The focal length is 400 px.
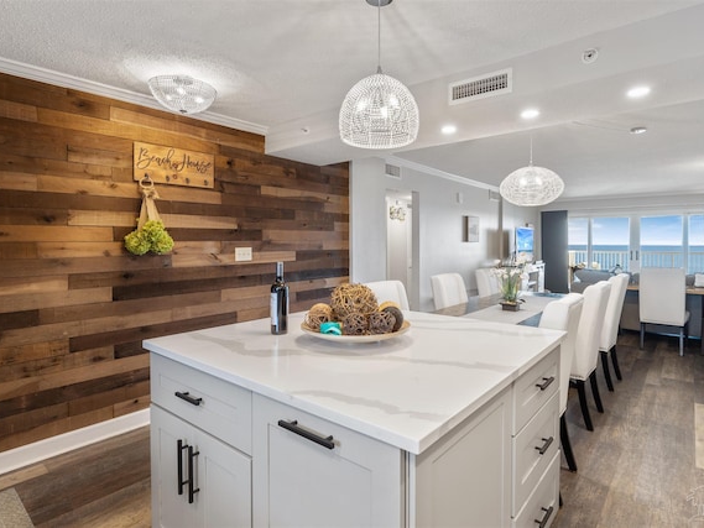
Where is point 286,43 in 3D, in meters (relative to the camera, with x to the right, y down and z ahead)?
(-0.35, -1.17, 2.14)

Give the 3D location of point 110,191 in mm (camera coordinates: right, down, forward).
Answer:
(-1637, -496, 2763)

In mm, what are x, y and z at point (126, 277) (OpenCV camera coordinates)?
(-1580, 96, 2856)

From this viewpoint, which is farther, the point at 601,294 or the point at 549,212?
the point at 549,212

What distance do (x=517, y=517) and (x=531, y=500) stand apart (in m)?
0.16

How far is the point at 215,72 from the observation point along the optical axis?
8.20 feet

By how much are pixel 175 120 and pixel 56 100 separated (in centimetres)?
75

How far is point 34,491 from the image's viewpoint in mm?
2160

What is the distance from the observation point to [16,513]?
129 centimetres

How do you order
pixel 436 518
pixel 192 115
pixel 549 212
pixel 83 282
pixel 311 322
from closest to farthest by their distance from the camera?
pixel 436 518 < pixel 311 322 < pixel 83 282 < pixel 192 115 < pixel 549 212

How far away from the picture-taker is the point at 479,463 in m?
1.06

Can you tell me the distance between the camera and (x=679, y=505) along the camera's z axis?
6.28ft

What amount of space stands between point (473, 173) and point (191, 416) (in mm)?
5636

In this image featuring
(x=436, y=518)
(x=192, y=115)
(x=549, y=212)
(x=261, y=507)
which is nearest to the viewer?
(x=436, y=518)

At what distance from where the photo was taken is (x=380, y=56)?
2.27 metres

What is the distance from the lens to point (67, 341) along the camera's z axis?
260cm

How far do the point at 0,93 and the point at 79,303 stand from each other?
129 centimetres

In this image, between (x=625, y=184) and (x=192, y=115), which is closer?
(x=192, y=115)

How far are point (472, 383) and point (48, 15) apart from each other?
7.95 feet

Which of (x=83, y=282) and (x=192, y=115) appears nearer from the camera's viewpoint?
(x=83, y=282)

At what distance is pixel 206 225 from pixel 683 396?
4.19 meters

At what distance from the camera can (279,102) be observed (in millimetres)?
2996

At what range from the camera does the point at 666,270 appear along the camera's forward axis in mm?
4547
